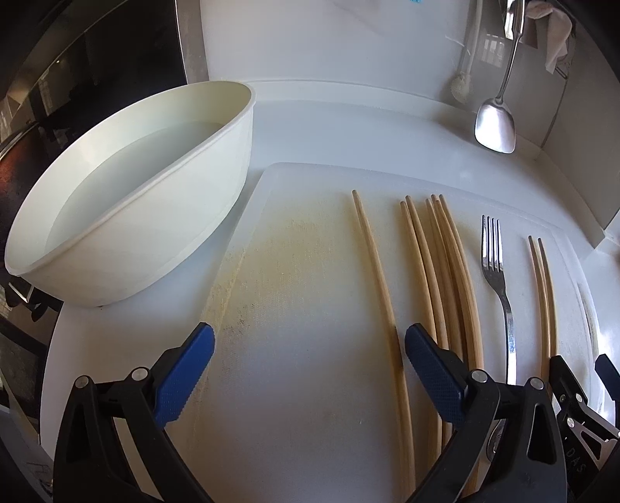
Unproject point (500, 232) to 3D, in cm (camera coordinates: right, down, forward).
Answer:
(15.3, -2.1, 14.5)

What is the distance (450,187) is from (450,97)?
0.28 meters

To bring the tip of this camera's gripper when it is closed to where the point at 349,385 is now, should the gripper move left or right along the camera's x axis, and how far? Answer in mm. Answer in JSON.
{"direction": "right", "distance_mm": 20}

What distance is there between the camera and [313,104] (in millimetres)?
342

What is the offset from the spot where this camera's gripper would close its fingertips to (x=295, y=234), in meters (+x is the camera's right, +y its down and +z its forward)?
(-0.009, -0.051, 0.028)

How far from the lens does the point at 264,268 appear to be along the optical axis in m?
0.14

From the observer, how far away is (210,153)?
0.11m

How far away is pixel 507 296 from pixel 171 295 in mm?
237

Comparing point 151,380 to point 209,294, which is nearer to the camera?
point 151,380

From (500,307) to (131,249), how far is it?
0.23 metres

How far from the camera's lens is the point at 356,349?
0.11m

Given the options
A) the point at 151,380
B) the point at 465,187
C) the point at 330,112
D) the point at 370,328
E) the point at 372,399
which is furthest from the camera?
the point at 330,112

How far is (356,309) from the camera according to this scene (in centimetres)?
12.7

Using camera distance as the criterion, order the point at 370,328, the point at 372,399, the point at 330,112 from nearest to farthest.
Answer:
the point at 372,399, the point at 370,328, the point at 330,112

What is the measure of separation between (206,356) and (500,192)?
1.105 feet

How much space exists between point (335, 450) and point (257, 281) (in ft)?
0.34

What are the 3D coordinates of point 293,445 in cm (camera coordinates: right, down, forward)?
(-0.7, 8.7, 8.6)

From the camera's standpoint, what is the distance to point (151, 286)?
142 mm

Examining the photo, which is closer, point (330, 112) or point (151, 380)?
point (151, 380)

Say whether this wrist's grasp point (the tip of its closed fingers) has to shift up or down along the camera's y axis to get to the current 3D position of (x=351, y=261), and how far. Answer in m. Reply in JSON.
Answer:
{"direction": "up", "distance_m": 0.033}

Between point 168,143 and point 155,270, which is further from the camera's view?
point 168,143

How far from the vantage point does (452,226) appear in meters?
0.15

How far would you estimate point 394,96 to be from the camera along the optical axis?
1.086 feet

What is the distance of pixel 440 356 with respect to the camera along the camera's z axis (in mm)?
77

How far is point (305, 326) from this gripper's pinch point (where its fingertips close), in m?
0.009

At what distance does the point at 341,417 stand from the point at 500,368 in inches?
4.02

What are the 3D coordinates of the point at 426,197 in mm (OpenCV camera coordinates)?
(102, -53, 185)
